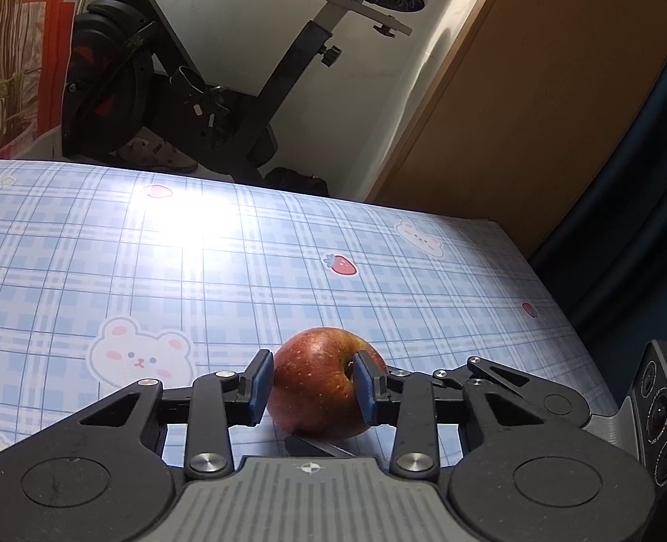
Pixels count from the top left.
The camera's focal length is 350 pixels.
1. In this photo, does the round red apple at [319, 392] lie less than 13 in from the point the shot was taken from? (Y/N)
Y.
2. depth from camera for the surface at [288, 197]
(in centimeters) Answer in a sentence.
The distance between the lens and the surface at [288, 197] is 36.5 cm.
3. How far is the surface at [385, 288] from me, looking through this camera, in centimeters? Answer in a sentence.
The surface at [385, 288] sits 32.3 cm from the camera.
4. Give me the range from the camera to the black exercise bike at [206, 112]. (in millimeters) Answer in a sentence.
The z-distance from the camera to the black exercise bike at [206, 112] is 637 mm.
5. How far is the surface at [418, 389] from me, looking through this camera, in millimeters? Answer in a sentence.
From the viewpoint of this photo, the surface at [418, 389] is 93 mm away.
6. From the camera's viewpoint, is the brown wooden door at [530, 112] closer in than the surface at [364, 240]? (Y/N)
N.
